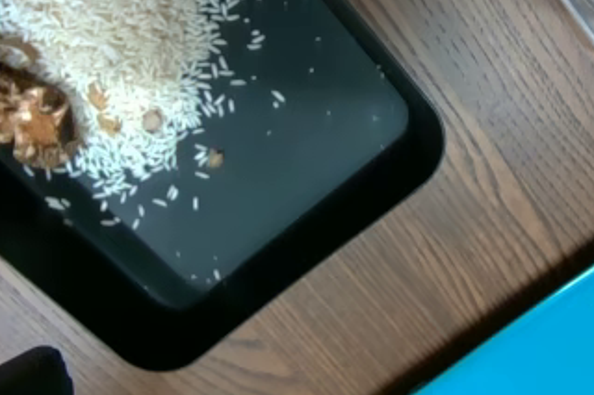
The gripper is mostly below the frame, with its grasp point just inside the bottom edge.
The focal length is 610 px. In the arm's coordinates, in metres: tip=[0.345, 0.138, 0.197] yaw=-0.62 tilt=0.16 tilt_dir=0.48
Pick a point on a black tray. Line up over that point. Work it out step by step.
Black tray: pixel (331, 156)
Where the gripper would land: (329, 108)
Gap right in the image ≈ 0.000 m
Gap up in the image ≈ -0.024 m
Image right, in the arm's axes = (cos(yaw), sin(yaw)) = (cos(-0.62), sin(-0.62)) = (0.814, -0.581)
Image up, in the arm's axes = (-sin(yaw), cos(yaw)) = (0.581, 0.814)
Move = gap right × image right + gap up × image up = 0.000 × (0.814, -0.581) + (-0.024) × (0.581, 0.814) = (-0.014, -0.020) m
Goal = tip + move = (0.345, 0.138) + (-0.014, -0.020) = (0.331, 0.118) m
Distance to move = √((-0.014)² + (-0.020)²) = 0.024 m
Lined up to begin with (within 0.02 m)? 0.024 ≥ 0.02, so no
